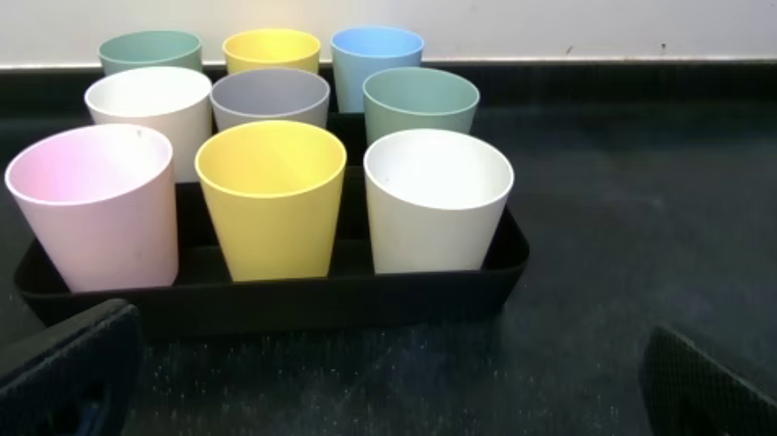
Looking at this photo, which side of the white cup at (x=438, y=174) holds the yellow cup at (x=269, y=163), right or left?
left
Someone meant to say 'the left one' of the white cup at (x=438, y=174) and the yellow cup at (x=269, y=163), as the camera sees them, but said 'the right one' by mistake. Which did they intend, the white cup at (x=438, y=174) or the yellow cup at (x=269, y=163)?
the yellow cup
